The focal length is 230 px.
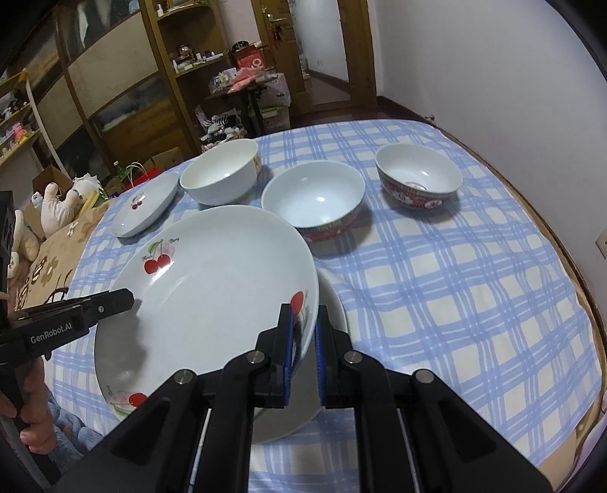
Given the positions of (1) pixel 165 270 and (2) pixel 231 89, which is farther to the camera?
(2) pixel 231 89

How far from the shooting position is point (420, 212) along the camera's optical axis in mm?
262

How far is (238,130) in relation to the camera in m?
1.275

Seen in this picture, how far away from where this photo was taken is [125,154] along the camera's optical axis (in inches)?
47.74

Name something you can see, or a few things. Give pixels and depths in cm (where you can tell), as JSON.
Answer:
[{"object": "small cluttered side table", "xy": [251, 90], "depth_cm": 108.7}, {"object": "plain pale wall", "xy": [492, 75]}]

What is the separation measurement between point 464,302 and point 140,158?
72.26 inches

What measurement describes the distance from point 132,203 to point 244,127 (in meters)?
1.123

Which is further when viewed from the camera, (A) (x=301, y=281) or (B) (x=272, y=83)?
(B) (x=272, y=83)

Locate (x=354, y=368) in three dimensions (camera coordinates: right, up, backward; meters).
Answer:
(0.017, -0.039, -0.070)

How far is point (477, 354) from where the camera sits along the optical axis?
144mm

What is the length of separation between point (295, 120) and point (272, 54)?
640 millimetres

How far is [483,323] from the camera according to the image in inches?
6.42

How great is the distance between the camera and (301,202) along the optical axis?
0.285m

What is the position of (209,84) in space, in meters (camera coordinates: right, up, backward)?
(-0.568, 1.014, -1.069)

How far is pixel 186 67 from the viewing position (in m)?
0.904

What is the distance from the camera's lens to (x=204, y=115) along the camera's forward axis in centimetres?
130.5

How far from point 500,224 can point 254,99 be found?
1.366 meters
